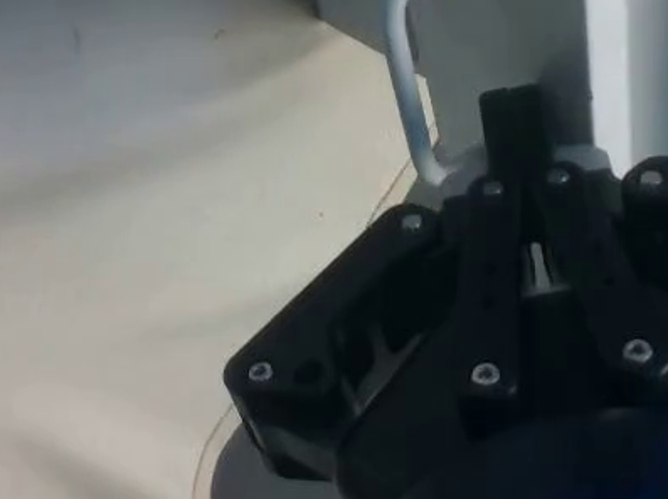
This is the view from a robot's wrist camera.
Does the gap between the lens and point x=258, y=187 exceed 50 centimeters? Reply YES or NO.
YES.
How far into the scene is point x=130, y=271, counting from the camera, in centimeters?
Maybe 58.6 centimeters.
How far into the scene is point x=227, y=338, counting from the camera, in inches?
Maybe 26.1 inches.
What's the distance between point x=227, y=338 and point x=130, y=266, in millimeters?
Roughly 103 millimeters in a straight line.
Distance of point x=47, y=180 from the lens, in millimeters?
About 524 millimeters.
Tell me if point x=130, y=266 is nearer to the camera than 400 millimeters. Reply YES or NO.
NO.
